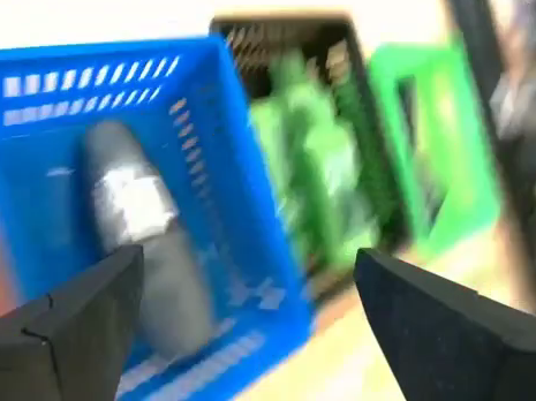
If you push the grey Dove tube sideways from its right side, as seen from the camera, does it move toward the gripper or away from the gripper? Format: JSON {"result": "away from the gripper"}
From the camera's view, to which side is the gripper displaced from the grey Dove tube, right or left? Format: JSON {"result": "right"}
